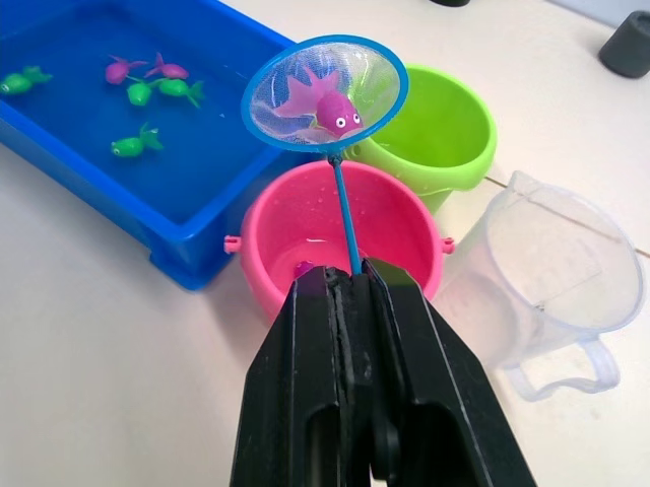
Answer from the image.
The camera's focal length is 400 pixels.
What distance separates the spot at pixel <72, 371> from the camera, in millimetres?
Roughly 234 mm.
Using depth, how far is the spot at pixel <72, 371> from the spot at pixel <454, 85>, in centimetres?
That's roughly 32.2 cm.
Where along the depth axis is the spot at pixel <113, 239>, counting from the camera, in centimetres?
It's 27.8 cm away.
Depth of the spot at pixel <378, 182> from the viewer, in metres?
Looks like 0.243 m.
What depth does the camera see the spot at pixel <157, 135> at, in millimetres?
Depth: 317 mm.
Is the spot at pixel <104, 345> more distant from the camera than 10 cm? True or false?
True.
